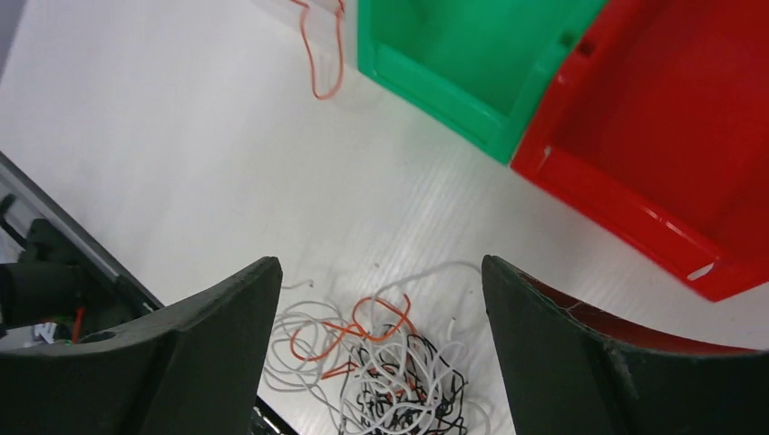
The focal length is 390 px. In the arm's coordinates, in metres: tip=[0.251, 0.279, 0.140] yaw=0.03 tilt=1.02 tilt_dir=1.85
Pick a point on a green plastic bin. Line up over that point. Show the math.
Green plastic bin: at (465, 54)
Spot straight below the gripper: (451, 257)
Gap right in the picture ~ 0.014 m
Gap up in the picture ~ 0.138 m
Picture right, in the arm's axes = (cos(yaw), sin(yaw)) = (cos(0.03), sin(0.03)) = (1.000, 0.030)
Picture up, in the arm's axes = (-sin(yaw), cos(yaw)) = (-0.030, 1.000)
Move = gap right * picture right + gap up * picture up = 0.014 * (1.000, 0.030) + 0.138 * (-0.030, 1.000) = (0.010, 0.138) m
New position = tip + move = (0.251, 0.279) + (0.010, 0.138) = (0.261, 0.417) m
Length of the move = sqrt(0.010**2 + 0.138**2) = 0.138 m
Lined up already (within 0.02 m)? 0.138 >= 0.02, so no
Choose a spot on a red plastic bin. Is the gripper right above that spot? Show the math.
Red plastic bin: at (645, 145)
Spot straight below the gripper: (451, 257)
Gap right in the picture ~ 0.115 m
Gap up in the picture ~ 0.066 m
Picture right, in the arm's axes = (cos(yaw), sin(yaw)) = (cos(0.03), sin(0.03)) = (1.000, 0.030)
Picture up, in the arm's axes = (-sin(yaw), cos(yaw)) = (-0.030, 1.000)
Move = gap right * picture right + gap up * picture up = 0.115 * (1.000, 0.030) + 0.066 * (-0.030, 1.000) = (0.113, 0.069) m
New position = tip + move = (0.251, 0.279) + (0.113, 0.069) = (0.364, 0.348) m
Length of the move = sqrt(0.113**2 + 0.069**2) = 0.132 m
Lined up (within 0.02 m)? 0.132 >= 0.02, so no
